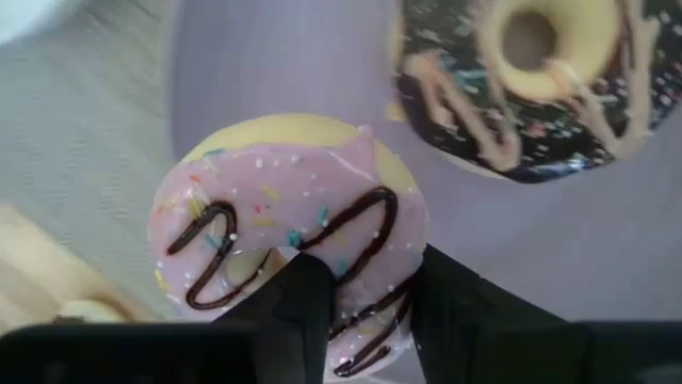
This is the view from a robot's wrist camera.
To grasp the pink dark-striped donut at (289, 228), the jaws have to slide left.
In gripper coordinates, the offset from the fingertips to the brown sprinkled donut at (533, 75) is 3.9 centimeters to the right, 5.3 centimeters up and 0.2 centimeters back.
